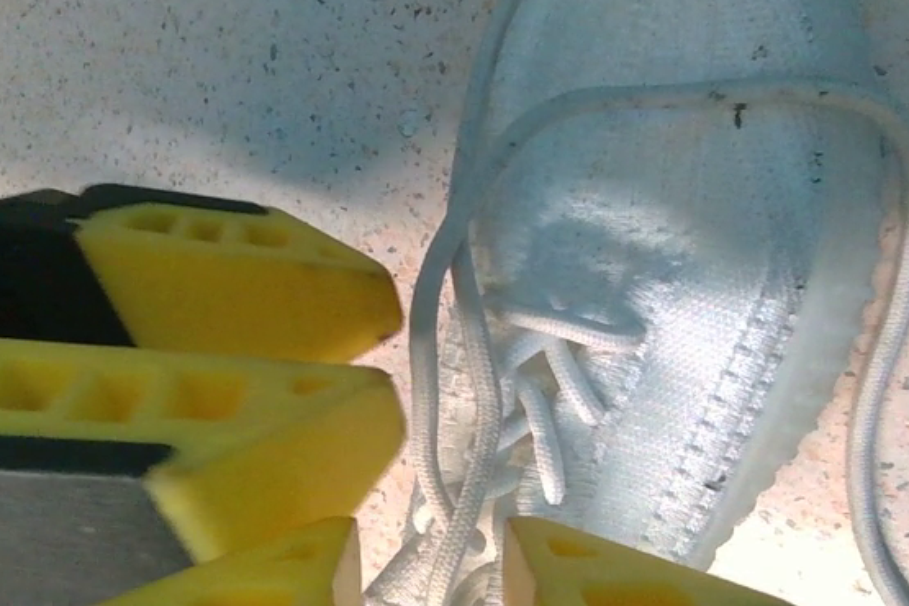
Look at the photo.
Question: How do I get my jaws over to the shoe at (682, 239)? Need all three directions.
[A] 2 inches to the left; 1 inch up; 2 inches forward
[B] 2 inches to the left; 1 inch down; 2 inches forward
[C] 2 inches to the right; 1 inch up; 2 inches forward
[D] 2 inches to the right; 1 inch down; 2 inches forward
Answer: [C] 2 inches to the right; 1 inch up; 2 inches forward

